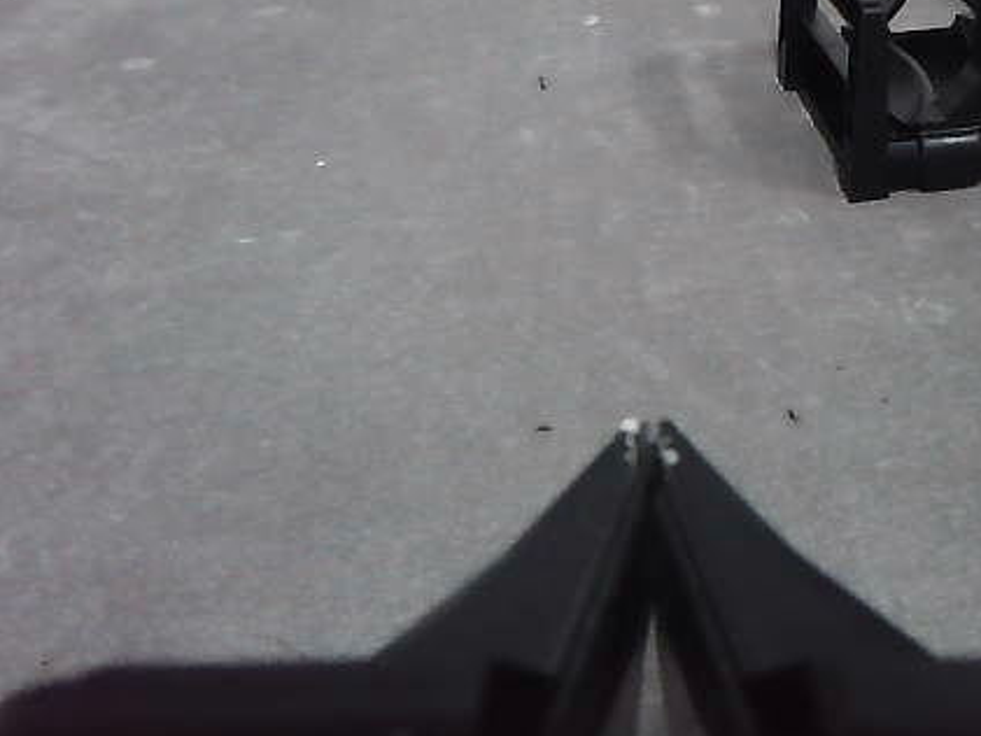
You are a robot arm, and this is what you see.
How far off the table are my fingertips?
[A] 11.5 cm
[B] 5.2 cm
[A]
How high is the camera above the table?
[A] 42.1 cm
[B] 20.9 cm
[B]
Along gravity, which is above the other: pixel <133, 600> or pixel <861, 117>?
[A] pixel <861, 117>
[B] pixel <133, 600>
[A]
